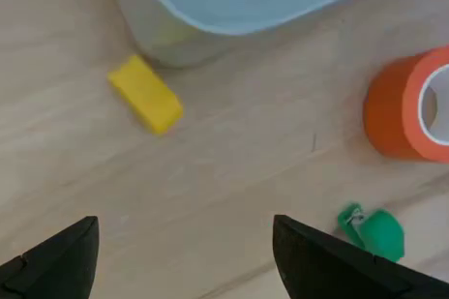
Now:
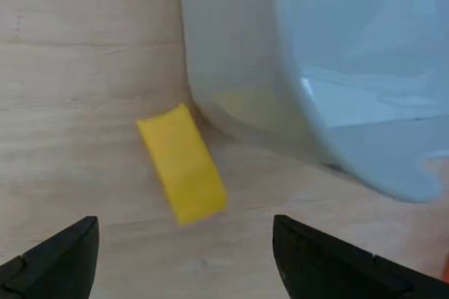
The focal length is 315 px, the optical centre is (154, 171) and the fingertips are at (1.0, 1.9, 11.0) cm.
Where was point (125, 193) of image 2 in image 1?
[116, 131]
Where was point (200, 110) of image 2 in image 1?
[149, 57]
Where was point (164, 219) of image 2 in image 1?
[147, 142]
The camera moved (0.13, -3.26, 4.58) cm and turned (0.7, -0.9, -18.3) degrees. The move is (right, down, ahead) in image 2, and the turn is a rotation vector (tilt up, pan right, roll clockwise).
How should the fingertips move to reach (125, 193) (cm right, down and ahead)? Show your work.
Same point in image 1: (116, 131)
Lens distortion: small
With the camera's turn undone = (116, 131) rotated by (-0.7, 0.9, 18.3) degrees = (135, 126)
Parallax in y = 126 − 193 = -67 px
Pixels from centre = 126 − 171 = -45 px
Depth = (focal length × move down − pixels from centre × move ahead) / parallax = (315 × (-3.26) − (-45) × 4.58) / (-67) = (-1026.9 − (-206.1)) / (-67) = -820.8 / (-67) = 12.3 cm
Right of the camera = (x − centre x) × depth / focal length = (125 − 154) × 12.3 / 315 = -1.1 cm
Down from the camera = (y − centre y) × depth / focal length = (193 − 171) × 12.3 / 315 = 0.9 cm
Offset = (right, down, depth) − fingertips = (-1.1, 0.9, 12.3) − (1.0, 1.9, 11.0) = (-2.1, -1.0, 1.3) cm
Between the fingers? no
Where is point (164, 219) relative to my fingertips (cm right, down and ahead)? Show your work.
Same point in image 1: (147, 142)
Lens distortion: small
With the camera's turn undone = (147, 142) rotated by (-0.7, 0.9, 18.3) degrees = (161, 146)
Parallax in y = 146 − 219 = -73 px
Pixels from centre = 146 − 171 = -25 px
Depth = (focal length × move down − pixels from centre × move ahead) / parallax = (315 × (-3.26) − (-25) × 4.58) / (-73) = (-1026.9 − (-114.5)) / (-73) = -912.4 / (-73) = 12.5 cm
Right of the camera = (x − centre x) × depth / focal length = (164 − 154) × 12.5 / 315 = 0.4 cm
Down from the camera = (y − centre y) × depth / focal length = (219 − 171) × 12.5 / 315 = 1.9 cm
Offset = (right, down, depth) − fingertips = (0.4, 1.9, 12.5) − (1.0, 1.9, 11.0) = (-0.6, 0.0, 1.5) cm
Between the fingers? maybe
